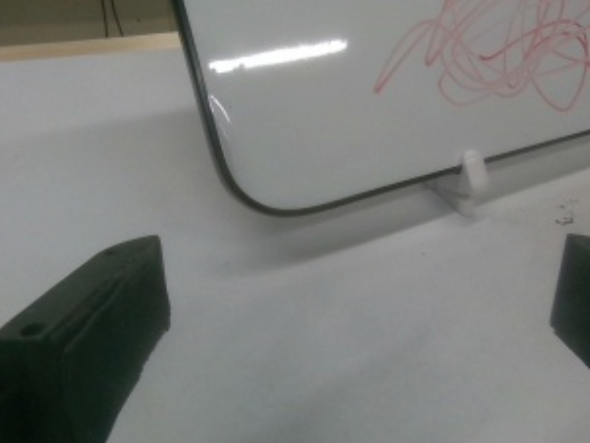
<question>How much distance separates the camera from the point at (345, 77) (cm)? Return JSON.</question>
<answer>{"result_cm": 19.7}</answer>
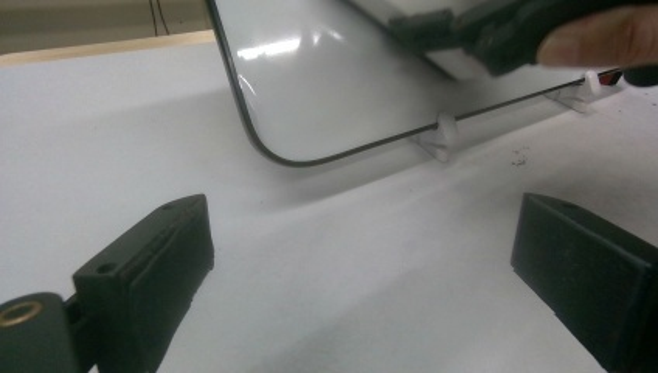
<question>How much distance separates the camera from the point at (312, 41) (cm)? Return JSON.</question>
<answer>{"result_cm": 19.5}</answer>
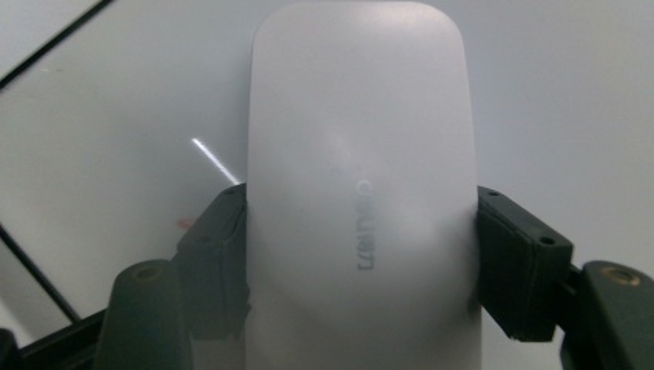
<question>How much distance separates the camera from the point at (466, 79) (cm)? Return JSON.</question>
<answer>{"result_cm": 8.7}</answer>
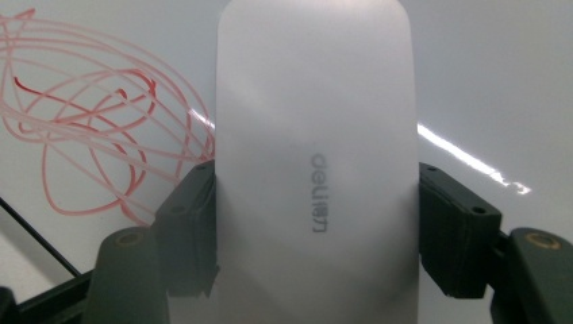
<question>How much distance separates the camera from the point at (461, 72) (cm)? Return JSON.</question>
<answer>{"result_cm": 12.5}</answer>
